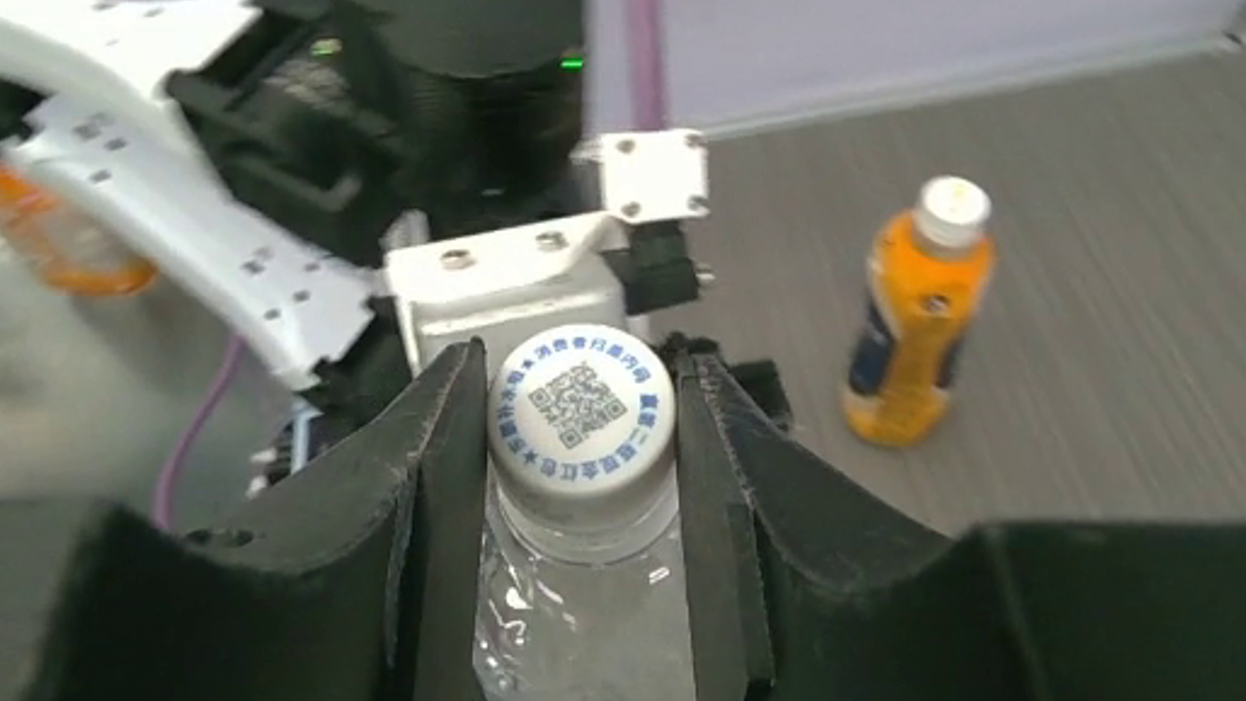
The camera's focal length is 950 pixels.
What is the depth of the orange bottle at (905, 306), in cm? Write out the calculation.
True size ≈ 5.3 cm
Edge pixels: (868, 294), (966, 327)
Apparent size = sqrt((966 - 868)^2 + (327 - 294)^2) = 103 px
Depth = focal length * true size / apparent size = 950 * 5.3 / 103 = 48.9 cm
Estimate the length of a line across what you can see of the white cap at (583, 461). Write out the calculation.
True size ≈ 3.8 cm
Edge pixels: (583, 323), (583, 561)
Apparent size = 561 - 323 = 238 px
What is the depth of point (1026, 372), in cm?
63.5
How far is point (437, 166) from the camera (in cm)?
25.8
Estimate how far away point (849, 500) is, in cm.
8.6
